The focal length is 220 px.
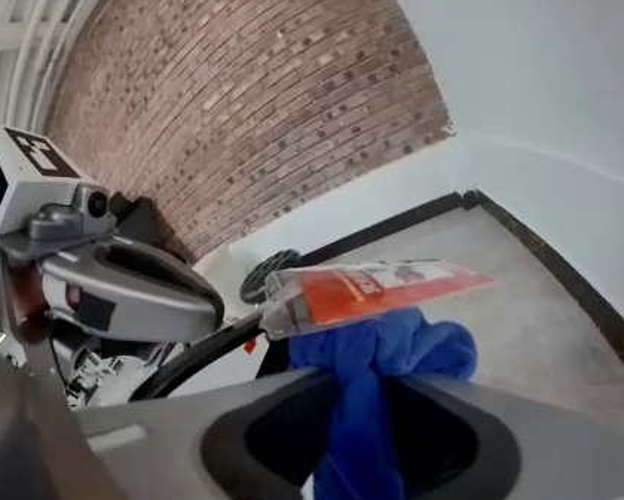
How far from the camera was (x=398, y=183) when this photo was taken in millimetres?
1052

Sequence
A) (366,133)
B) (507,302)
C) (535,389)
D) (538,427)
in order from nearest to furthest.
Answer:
1. (538,427)
2. (535,389)
3. (507,302)
4. (366,133)

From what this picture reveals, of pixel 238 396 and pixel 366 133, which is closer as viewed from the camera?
pixel 238 396

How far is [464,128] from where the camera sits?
74.0cm

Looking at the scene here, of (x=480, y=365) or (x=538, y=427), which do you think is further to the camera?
(x=480, y=365)

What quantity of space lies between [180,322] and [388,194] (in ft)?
3.694

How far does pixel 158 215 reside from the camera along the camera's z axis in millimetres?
1592

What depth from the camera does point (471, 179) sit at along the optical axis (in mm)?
861

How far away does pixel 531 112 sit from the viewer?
30.2 centimetres

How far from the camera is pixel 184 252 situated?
67.93 inches

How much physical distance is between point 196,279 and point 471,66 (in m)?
0.837

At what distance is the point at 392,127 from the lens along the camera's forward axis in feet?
3.125

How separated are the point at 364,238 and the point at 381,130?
0.574 meters

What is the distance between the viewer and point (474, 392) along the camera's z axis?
0.195ft

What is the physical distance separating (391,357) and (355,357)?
1.6 centimetres

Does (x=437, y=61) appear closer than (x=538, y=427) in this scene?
No

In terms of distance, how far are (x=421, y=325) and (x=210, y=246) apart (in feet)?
5.637

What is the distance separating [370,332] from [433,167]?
1121mm

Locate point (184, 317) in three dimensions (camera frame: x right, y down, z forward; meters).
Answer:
(-0.068, 0.035, 0.114)

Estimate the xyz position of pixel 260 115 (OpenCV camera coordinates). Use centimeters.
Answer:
(-28.5, -68.3, 108.6)

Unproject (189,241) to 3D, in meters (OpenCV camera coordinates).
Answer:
(-0.919, -0.064, 1.655)

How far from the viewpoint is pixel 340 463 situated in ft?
0.285

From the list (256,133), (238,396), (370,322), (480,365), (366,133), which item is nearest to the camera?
(238,396)
